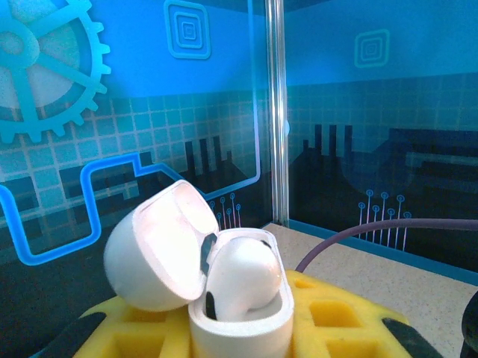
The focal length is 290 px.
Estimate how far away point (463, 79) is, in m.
0.552
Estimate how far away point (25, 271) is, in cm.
47.3
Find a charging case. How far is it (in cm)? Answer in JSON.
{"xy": [161, 249], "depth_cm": 5.5}
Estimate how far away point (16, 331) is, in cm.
47.7
